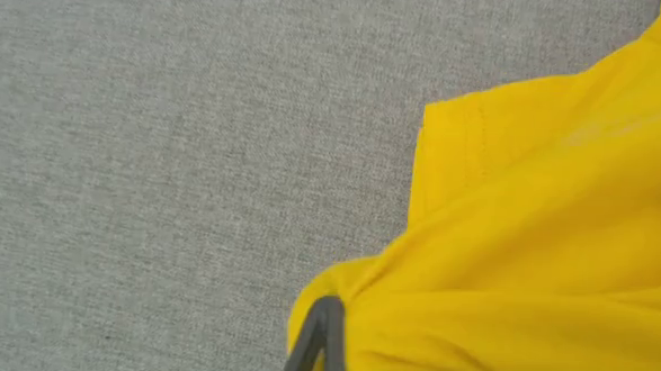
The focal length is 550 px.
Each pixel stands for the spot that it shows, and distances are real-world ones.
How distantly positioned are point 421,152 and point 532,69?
52mm

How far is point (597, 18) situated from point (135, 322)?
17.8 centimetres

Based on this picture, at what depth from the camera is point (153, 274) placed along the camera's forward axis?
0.544 feet

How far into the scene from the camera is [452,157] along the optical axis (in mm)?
157

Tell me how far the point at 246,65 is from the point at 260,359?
95 mm

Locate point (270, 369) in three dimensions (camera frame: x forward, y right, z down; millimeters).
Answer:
(154, -17, 52)

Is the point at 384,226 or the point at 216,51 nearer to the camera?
the point at 384,226

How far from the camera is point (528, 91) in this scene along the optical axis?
163mm

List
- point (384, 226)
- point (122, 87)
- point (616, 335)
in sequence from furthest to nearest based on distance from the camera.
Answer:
point (122, 87) > point (384, 226) > point (616, 335)

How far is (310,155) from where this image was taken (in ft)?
0.575

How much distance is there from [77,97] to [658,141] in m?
0.173

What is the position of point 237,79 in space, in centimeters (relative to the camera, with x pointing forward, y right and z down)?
(18.8, -3.0, -3.4)

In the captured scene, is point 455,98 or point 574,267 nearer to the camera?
point 574,267

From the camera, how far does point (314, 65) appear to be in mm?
187

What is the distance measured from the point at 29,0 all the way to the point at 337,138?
0.125 m

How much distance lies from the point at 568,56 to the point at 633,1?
0.035 metres

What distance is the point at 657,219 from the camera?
13.5 centimetres

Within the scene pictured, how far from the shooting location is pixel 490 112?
16.2 cm

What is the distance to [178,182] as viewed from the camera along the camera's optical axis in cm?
17.4

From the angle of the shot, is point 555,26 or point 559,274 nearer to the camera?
point 559,274

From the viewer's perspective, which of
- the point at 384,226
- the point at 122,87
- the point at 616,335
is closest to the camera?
the point at 616,335

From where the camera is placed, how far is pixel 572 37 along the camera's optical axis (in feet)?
0.607

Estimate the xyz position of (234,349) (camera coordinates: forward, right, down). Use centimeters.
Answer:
(15.7, -2.7, 4.7)
